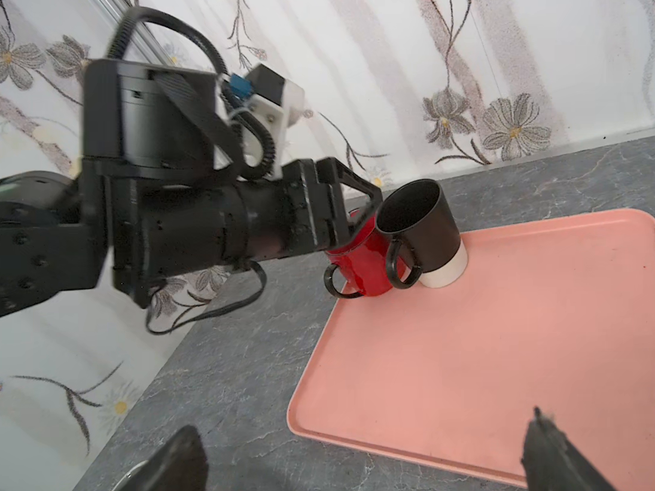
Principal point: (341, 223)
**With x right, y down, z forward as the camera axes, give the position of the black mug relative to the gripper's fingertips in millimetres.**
(75, -35, 357)

